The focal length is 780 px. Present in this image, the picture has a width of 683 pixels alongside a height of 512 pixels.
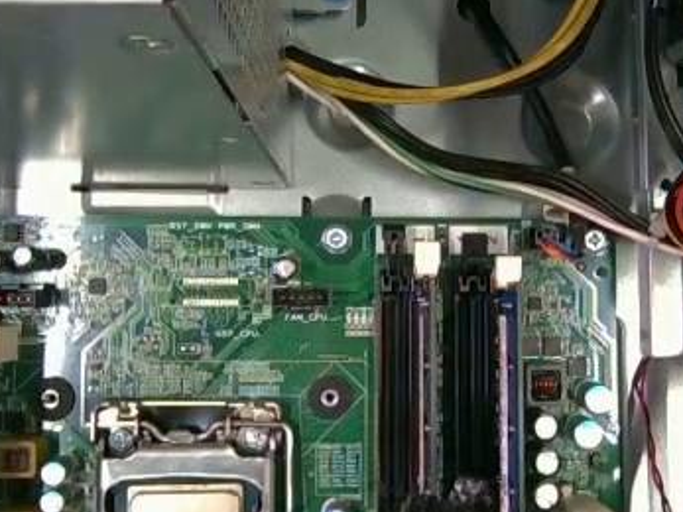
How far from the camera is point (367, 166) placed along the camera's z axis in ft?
0.74

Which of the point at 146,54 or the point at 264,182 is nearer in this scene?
the point at 146,54

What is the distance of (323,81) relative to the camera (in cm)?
20.1

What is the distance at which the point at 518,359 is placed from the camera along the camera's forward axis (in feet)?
0.65

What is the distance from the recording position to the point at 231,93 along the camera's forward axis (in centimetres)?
11.8

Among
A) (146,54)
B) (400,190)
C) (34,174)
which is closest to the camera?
(146,54)

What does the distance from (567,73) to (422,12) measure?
0.05 metres

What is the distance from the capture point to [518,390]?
7.81 inches

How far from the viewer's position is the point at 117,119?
0.13 metres

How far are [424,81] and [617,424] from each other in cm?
11.3

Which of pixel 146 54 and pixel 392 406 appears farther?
pixel 392 406

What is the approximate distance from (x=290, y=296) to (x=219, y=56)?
11.6 centimetres

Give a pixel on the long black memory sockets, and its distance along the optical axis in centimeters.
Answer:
[408,388], 21.0 centimeters

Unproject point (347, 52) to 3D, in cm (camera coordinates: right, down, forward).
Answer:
(0.2, -6.0, 23.0)

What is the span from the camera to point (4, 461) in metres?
0.21

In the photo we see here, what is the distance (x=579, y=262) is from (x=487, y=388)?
0.04 m

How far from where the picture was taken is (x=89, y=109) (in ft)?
0.41

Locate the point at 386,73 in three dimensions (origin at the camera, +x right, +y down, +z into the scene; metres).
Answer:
(0.014, -0.054, 0.229)
